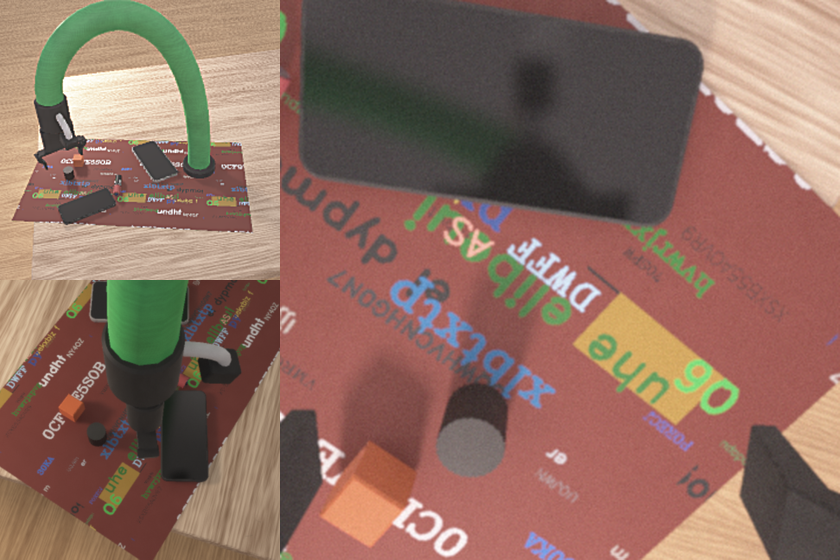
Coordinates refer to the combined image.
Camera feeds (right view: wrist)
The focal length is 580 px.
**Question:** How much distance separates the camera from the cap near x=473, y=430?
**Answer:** About 0.223m

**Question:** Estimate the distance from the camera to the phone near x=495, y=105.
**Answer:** About 0.206m

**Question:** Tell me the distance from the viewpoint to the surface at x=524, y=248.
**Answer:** About 0.231m

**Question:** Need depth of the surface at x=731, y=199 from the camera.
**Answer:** About 0.229m

